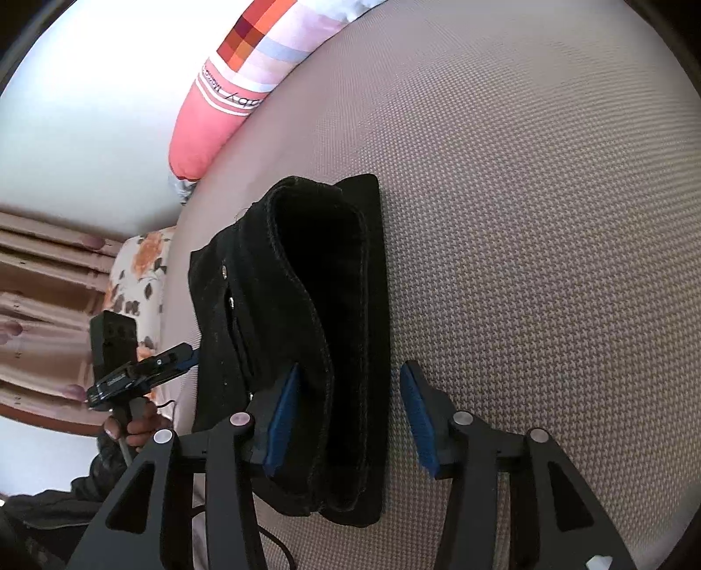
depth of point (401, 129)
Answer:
Roughly 15.2 cm.
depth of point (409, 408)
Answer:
Roughly 9.7 cm.
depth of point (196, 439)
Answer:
Roughly 6.9 cm.
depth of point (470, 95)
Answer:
Roughly 11.7 cm.
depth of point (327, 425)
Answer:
Roughly 10.5 cm.
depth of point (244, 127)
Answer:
Roughly 43.6 cm.
